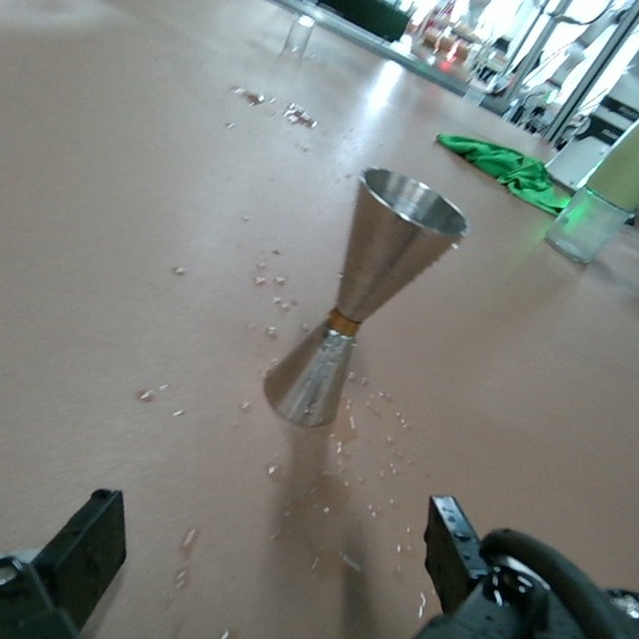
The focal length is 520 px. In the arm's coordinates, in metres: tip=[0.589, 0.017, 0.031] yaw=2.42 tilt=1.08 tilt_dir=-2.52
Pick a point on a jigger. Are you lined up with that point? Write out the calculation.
Jigger: at (406, 225)
Spot straight below the gripper: (243, 574)
Offset right in the image ≈ 0.018 m
Offset up in the image ≈ 0.073 m
Image right, in the arm's axes = (cos(yaw), sin(yaw)) = (cos(2.42), sin(2.42)) = (-0.751, 0.661)
Image up, in the arm's axes = (-sin(yaw), cos(yaw)) = (-0.661, -0.751)
Move = offset right × image right + offset up × image up = 0.018 × (-0.751, 0.661) + 0.073 × (-0.661, -0.751) = (-0.062, -0.043) m
Goal = tip + move = (0.589, 0.017) + (-0.062, -0.043) = (0.527, -0.026) m
Distance to move = √((-0.062)² + (-0.043)²) = 0.075 m
Lined up (within 0.02 m)? 0.075 ≥ 0.02, so no
